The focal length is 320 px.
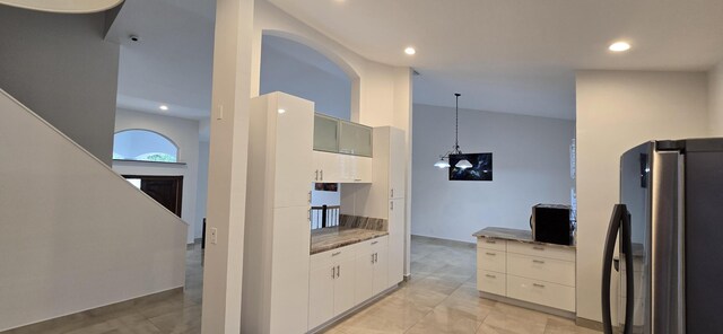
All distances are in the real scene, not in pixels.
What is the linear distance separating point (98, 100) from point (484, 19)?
5442 millimetres

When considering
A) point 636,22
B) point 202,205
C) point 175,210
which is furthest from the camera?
point 202,205

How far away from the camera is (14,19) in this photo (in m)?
4.11

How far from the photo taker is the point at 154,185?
6.84m

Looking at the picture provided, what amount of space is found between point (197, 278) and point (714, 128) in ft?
21.7

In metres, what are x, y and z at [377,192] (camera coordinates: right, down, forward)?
(0.22, 0.33, 4.16)

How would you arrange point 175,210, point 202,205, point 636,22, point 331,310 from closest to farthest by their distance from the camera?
1. point 636,22
2. point 331,310
3. point 175,210
4. point 202,205

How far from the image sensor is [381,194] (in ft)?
13.5

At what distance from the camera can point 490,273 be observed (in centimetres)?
402

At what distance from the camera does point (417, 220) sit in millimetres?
8422

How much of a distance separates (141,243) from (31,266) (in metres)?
0.98

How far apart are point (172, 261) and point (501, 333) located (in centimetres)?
412

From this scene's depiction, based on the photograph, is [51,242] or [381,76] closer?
[51,242]

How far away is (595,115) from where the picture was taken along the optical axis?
345 cm

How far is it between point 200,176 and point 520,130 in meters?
8.18

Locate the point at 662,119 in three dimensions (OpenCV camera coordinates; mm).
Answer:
(3059, -488, 3217)

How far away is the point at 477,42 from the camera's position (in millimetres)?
3119

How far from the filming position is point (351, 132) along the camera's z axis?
3809mm

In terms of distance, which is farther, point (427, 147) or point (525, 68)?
point (427, 147)

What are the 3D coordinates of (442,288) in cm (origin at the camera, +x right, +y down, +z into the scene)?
(114, 171, 446)

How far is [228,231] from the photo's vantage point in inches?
90.0

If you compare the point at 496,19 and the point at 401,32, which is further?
the point at 401,32

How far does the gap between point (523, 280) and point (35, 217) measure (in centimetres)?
531
